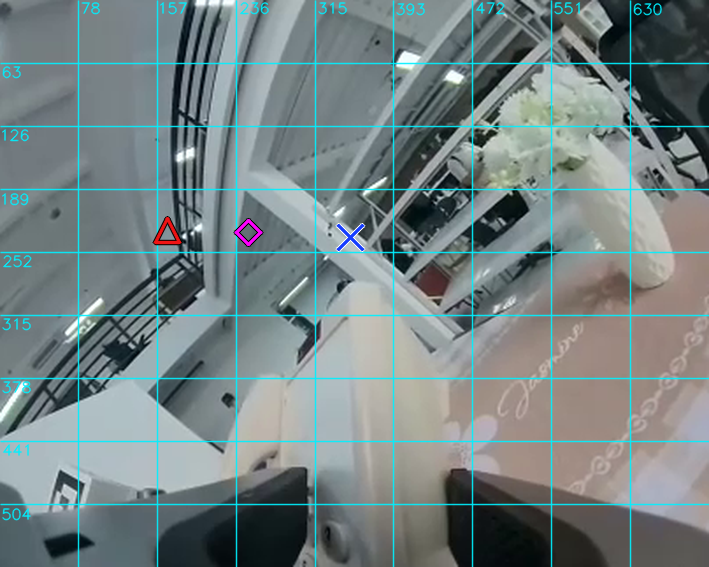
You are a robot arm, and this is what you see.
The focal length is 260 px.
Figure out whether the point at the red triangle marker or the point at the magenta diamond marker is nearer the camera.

The nearer one is the point at the magenta diamond marker.

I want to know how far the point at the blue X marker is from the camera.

Around 2.24 metres.

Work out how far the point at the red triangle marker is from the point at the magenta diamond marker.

I'd say 5.47 metres.

